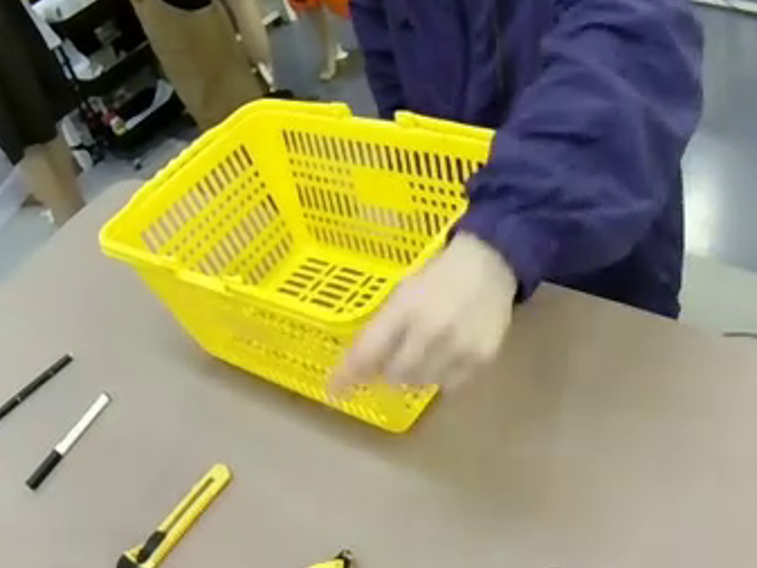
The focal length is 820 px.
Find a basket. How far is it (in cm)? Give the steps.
Pixel: (275, 236)
Endpoints: (255, 373), (315, 103)
Size in the image = √((315 − 255)² + (373 − 103)²) = 277 px
True size ≈ 28.8 cm
Distance = focal length × true size ÷ size in the image = 820 × 28.8 ÷ 277 = 85.3 cm
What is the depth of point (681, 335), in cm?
72.9
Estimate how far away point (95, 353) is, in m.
0.96
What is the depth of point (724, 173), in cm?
223.1
